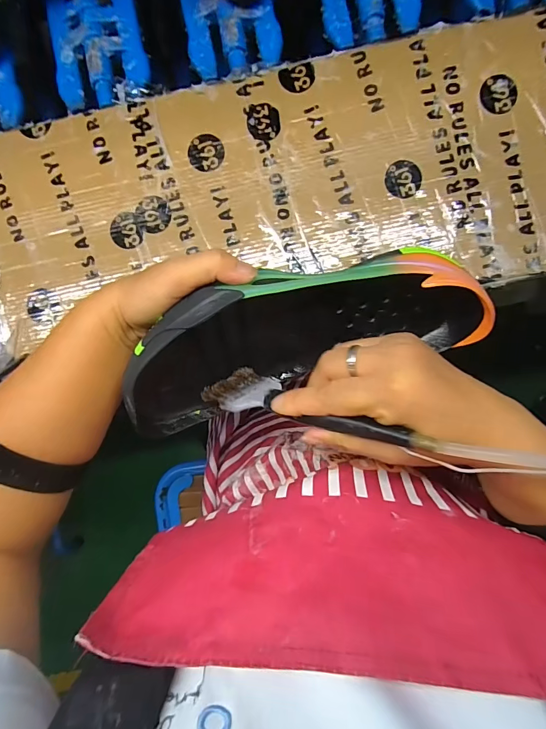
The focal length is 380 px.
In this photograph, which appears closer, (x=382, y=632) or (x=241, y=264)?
(x=382, y=632)

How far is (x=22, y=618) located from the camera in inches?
8.85

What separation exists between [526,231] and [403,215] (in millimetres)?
113

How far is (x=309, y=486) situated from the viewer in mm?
237

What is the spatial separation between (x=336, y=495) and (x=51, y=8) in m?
0.56

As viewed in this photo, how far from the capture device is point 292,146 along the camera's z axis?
34.7cm

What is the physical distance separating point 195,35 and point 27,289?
1.019 ft

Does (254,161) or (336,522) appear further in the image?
(254,161)

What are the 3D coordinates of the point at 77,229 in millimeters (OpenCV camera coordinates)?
(-188, -129, 360)

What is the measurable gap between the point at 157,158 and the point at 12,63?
218 millimetres

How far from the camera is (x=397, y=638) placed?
15.9 centimetres

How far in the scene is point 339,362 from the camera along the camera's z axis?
222 millimetres

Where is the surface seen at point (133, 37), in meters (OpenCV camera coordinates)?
(-0.147, -0.345, 0.396)

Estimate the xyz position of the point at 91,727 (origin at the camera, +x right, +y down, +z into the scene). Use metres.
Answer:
(-0.068, 0.137, 0.141)

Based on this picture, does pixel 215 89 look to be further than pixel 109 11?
No

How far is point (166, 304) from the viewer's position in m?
0.24

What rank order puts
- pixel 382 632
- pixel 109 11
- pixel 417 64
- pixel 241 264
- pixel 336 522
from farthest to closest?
pixel 109 11 → pixel 417 64 → pixel 241 264 → pixel 336 522 → pixel 382 632

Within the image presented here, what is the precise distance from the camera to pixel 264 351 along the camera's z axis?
0.29m

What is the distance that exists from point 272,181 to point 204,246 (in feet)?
0.28

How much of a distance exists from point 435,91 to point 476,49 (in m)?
0.05

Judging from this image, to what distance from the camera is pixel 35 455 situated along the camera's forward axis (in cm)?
23.8

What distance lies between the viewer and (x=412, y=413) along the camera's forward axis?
0.634ft

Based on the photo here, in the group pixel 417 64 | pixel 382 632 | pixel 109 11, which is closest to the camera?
pixel 382 632
